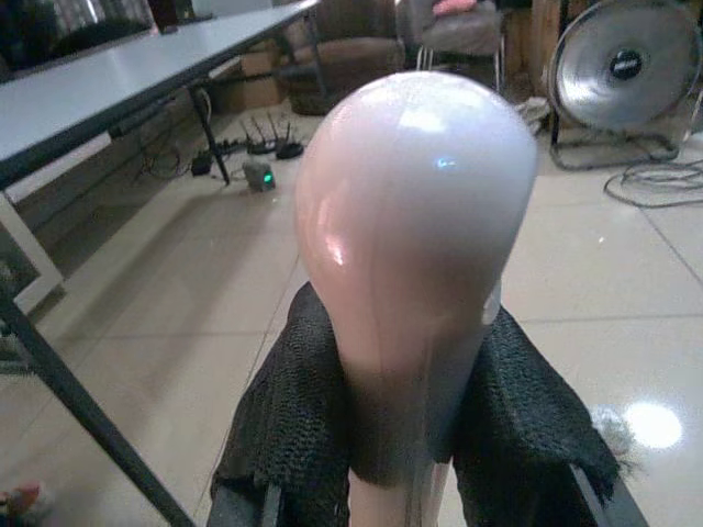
Quick one: depth of pixel (611, 182)?
Options: 21.9 cm | 73.5 cm | 40.1 cm | 134.7 cm
Answer:
134.7 cm
Quick one: depth of pixel (302, 380)?
Options: 6.4 cm | 9.8 cm
Answer:
6.4 cm
Quick one: depth of pixel (647, 417)?
Options: 16.3 cm | 7.6 cm | 75.4 cm | 35.1 cm
Answer:
75.4 cm
Quick one: depth of pixel (682, 178)?
Options: 129.4 cm | 1023.8 cm | 513.8 cm | 257.9 cm
Answer:
129.4 cm
Quick one: depth of pixel (636, 191)?
Options: 82.9 cm | 199.2 cm | 128.5 cm | 53.5 cm
Answer:
128.5 cm
Quick one: depth of pixel (683, 479)?
Options: 131.8 cm | 67.2 cm | 94.1 cm
Answer:
67.2 cm
Give me the range from the camera to pixel (192, 481).
Options: 54.9 cm | 79.2 cm
Answer:
79.2 cm
Pixel (647, 417) to pixel (611, 182), how far?
Options: 83.0 cm | 125.8 cm
Answer:
83.0 cm
